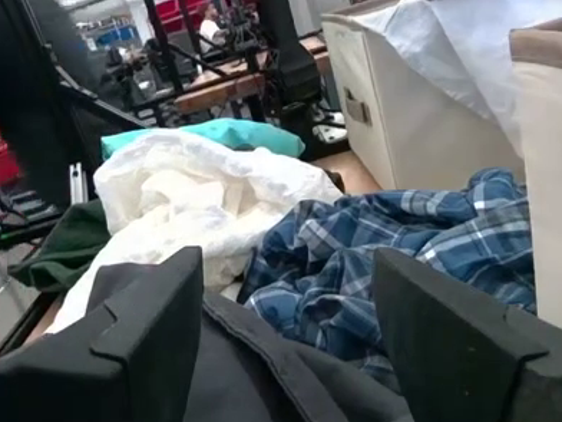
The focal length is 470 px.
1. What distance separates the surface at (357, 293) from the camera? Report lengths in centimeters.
26.9 cm
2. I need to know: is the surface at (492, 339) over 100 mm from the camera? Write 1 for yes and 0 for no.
0
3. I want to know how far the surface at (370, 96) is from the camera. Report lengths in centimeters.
48.0 cm
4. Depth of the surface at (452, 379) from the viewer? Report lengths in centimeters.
7.6 cm
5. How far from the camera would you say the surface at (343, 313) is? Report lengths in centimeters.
26.5 cm
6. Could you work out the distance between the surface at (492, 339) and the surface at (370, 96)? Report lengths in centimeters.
44.0 cm
